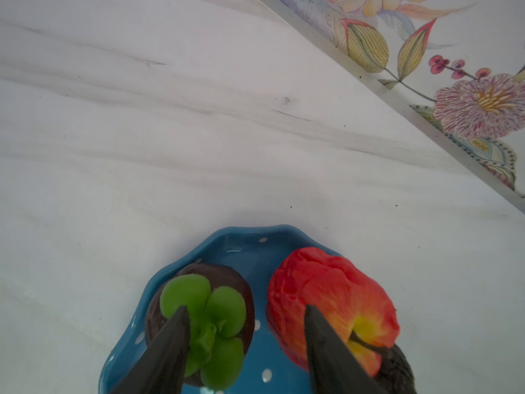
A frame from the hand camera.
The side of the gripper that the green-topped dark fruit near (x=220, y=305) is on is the left.
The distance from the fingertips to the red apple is two inches.
